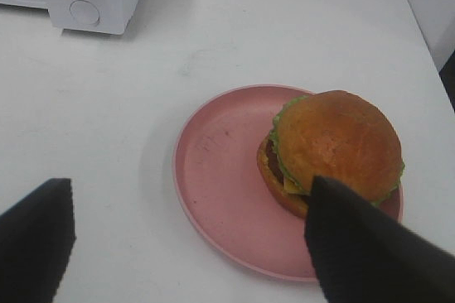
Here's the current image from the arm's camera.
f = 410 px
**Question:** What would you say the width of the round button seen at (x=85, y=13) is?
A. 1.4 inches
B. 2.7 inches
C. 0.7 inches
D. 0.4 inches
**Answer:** A.

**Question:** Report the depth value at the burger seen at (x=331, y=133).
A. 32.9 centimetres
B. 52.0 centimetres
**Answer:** A.

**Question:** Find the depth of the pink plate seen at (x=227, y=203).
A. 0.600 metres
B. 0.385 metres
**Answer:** B.

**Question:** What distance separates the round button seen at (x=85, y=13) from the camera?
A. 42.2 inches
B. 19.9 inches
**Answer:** B.

